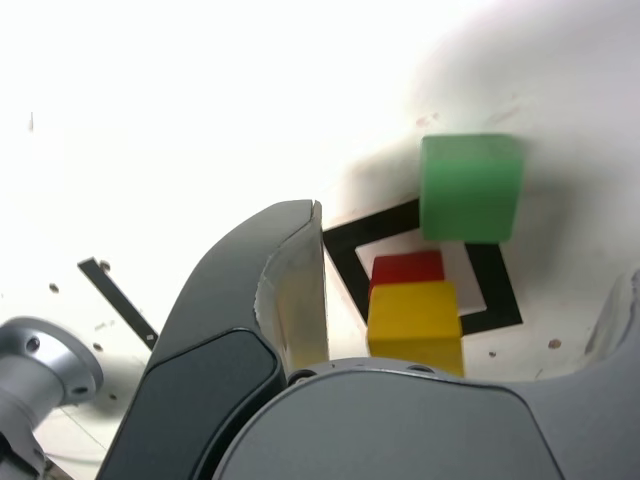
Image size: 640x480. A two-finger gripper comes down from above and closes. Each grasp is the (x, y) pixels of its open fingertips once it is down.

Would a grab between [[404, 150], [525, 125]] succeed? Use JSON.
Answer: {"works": true}

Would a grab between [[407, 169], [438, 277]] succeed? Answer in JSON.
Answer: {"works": false, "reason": "finger_hits_object"}

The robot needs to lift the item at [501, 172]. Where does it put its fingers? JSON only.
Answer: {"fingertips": [[398, 174], [525, 179]]}

